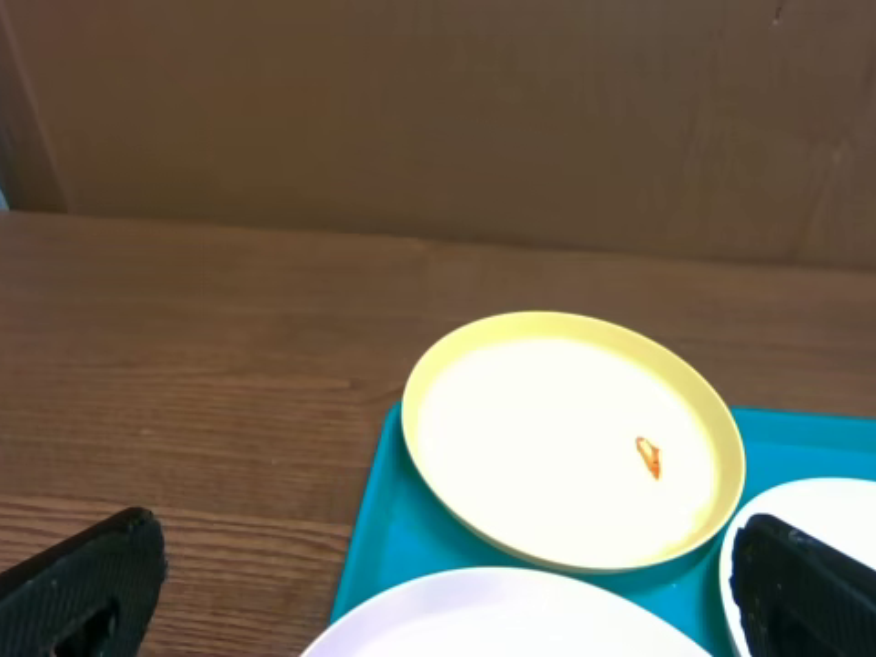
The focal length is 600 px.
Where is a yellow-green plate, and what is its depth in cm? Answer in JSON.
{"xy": [572, 438], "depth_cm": 34.6}
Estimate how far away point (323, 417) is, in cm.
36.4
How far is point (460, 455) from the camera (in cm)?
32.7
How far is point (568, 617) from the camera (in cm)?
24.1
